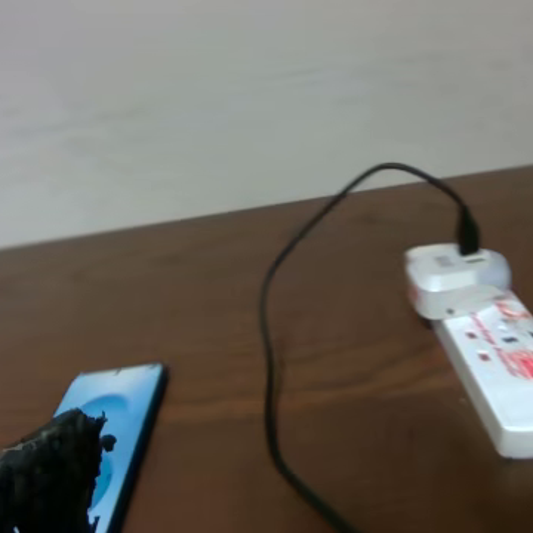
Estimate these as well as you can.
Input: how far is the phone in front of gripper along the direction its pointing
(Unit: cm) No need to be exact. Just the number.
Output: 20
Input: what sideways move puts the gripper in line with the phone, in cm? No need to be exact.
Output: 14 to the left
